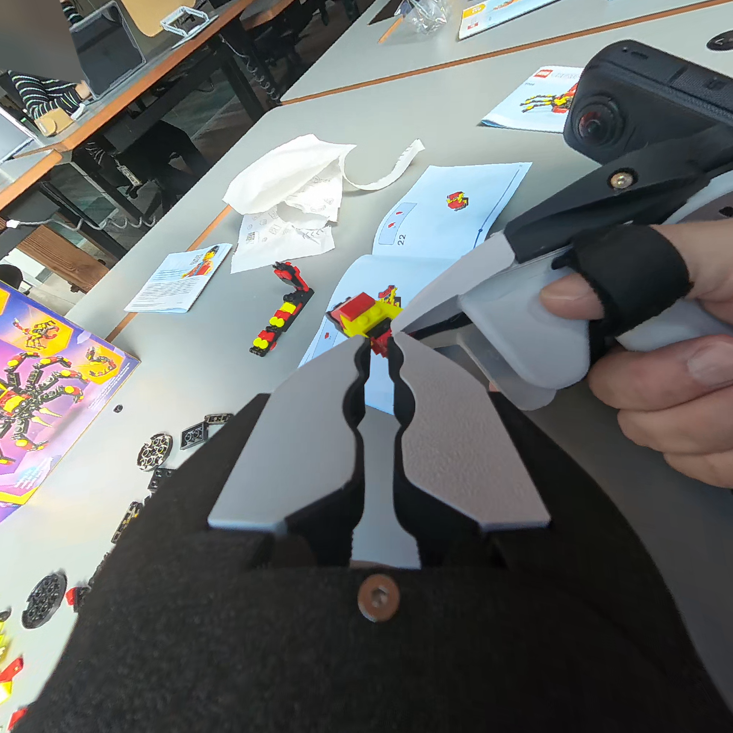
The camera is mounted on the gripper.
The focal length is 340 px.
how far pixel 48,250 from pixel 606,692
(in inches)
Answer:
Around 106.8 inches.
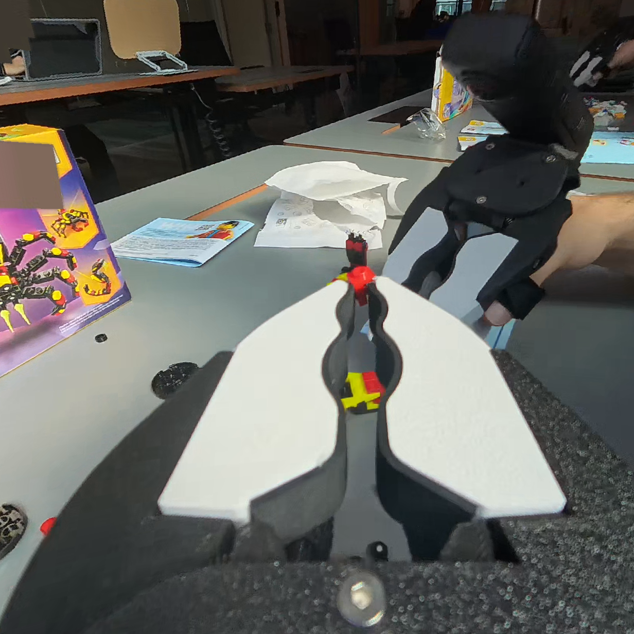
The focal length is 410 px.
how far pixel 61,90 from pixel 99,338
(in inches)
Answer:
Around 64.3 inches.
